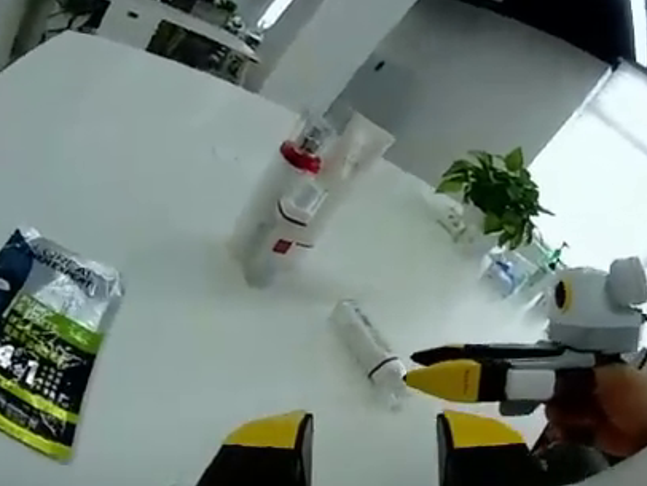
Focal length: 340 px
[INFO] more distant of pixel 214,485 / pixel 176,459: pixel 176,459
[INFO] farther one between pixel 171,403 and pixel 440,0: pixel 440,0
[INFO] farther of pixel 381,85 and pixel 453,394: pixel 381,85
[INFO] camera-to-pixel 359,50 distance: 2.521 m
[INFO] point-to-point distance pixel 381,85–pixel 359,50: 0.736 m
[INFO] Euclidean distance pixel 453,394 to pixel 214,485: 0.182 m
